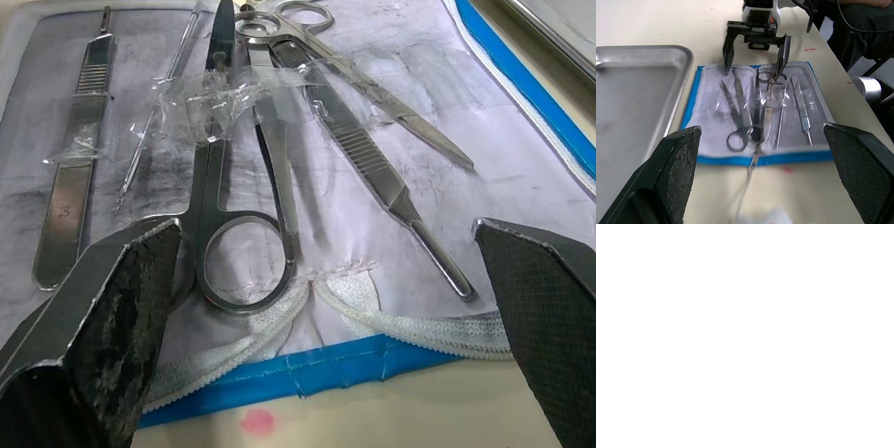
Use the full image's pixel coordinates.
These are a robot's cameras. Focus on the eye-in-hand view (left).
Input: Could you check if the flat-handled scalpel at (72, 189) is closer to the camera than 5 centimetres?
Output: No.
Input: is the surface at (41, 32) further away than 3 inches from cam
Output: Yes.
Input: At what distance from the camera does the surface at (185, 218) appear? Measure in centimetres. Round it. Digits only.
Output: 11
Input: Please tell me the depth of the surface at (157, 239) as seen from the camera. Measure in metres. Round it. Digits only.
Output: 0.08
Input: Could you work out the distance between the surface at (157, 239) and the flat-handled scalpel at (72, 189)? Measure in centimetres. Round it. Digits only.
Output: 5
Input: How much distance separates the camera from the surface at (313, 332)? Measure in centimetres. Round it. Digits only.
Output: 9
